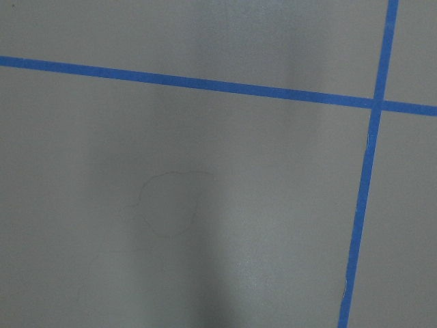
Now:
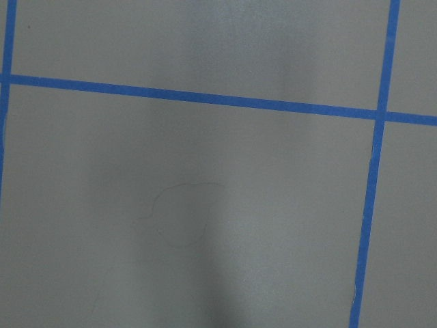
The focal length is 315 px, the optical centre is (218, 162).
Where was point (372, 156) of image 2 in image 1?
[367, 147]
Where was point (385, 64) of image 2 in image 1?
[383, 51]
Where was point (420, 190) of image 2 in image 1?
[416, 182]
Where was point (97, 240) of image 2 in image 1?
[83, 228]
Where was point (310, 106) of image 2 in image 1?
[304, 93]
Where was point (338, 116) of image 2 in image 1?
[333, 104]
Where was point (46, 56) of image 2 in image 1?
[31, 37]
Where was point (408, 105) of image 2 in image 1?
[406, 94]
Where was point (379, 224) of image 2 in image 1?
[372, 217]
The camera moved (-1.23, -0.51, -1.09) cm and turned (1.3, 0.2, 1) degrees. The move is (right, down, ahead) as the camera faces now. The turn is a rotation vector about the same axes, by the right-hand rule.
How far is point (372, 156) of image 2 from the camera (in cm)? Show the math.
Same point in image 1: (367, 147)
Lens distortion: small
With the camera's turn undone = (367, 147) rotated by (-1.3, -0.2, -1) degrees = (365, 152)
Shift in x = 365 - 372 = -7 px, too small to triangulate
Depth by eye ~ 33.3 cm
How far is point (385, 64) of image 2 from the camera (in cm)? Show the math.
Same point in image 1: (383, 51)
Lens distortion: small
With the camera's turn undone = (383, 51) rotated by (-1.3, -0.2, -1) degrees = (378, 56)
Shift in y = 56 - 64 = -8 px, too small to triangulate
Depth by eye ~ 32.8 cm
